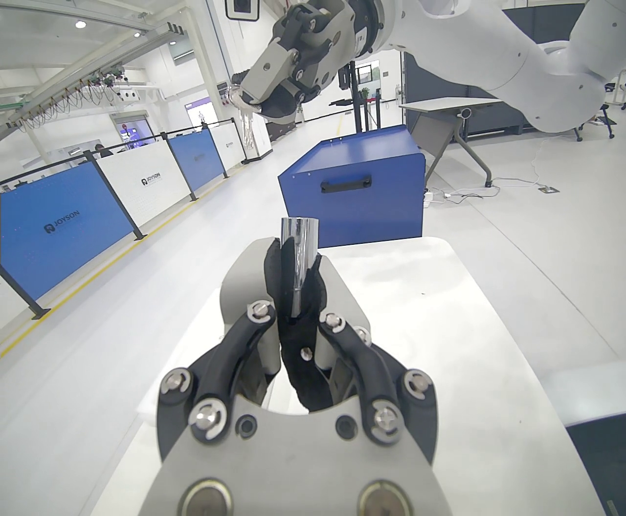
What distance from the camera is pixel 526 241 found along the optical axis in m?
1.44

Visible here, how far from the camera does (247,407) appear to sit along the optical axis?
6.4cm

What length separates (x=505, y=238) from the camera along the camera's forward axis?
1513 millimetres

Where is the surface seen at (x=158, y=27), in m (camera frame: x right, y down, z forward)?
(-2.731, -4.595, 4.122)

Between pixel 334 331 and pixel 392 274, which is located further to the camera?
pixel 392 274

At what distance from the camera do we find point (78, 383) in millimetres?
1301

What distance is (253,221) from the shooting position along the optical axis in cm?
278.0

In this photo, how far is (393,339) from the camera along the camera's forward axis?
405 millimetres

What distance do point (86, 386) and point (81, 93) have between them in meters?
6.11

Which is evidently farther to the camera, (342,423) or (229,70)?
(229,70)

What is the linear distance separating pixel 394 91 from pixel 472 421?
7.07m

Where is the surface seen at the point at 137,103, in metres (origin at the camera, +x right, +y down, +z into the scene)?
(-3.811, -3.763, 5.225)

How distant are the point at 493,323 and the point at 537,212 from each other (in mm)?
2017

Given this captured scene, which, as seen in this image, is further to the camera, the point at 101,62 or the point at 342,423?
the point at 101,62

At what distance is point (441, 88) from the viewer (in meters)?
3.19

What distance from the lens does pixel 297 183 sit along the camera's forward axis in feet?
2.31

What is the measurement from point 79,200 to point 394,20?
12.089 ft

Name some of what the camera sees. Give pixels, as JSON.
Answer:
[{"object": "key", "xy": [249, 125]}]
